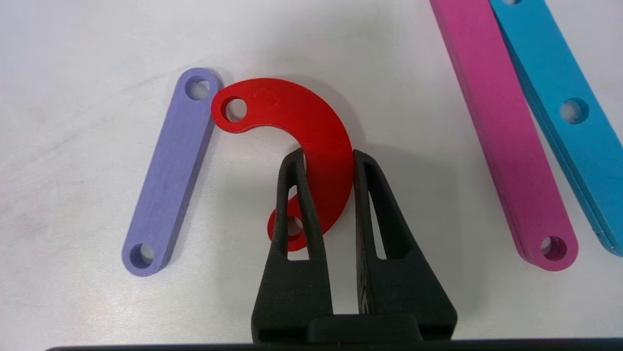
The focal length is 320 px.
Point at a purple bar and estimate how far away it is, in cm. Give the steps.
Pixel: (170, 170)
Edges: (139, 276), (207, 68)
Size in pixels = √((207 - 139)² + (276 - 68)²) = 219 px
True size ≈ 8.9 cm
Depth = focal length · true size / size in pixels = 320 · 8.9 / 219 = 13.0 cm
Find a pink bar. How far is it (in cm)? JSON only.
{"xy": [501, 131], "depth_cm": 11.9}
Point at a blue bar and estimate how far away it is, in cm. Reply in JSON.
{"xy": [564, 111], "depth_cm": 12.0}
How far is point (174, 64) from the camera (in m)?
0.14
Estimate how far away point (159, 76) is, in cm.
13.6
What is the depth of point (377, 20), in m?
0.13
